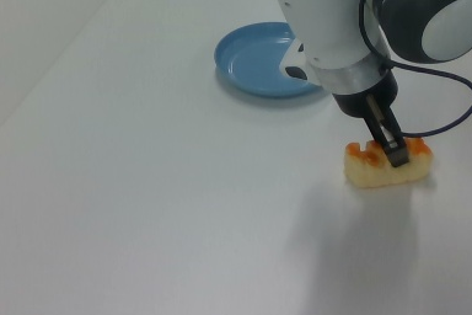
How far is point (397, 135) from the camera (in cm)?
93.8
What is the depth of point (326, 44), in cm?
80.6
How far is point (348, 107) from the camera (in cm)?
89.3
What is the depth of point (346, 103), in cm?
89.0
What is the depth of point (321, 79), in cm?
86.6
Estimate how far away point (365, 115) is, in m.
0.891
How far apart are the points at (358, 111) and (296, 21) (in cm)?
16.4
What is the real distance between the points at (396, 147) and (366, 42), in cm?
15.2
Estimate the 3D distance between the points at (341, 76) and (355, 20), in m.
0.076
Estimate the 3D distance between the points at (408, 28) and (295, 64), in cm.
19.5
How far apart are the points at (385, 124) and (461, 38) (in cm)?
21.7
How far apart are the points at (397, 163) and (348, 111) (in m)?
0.126
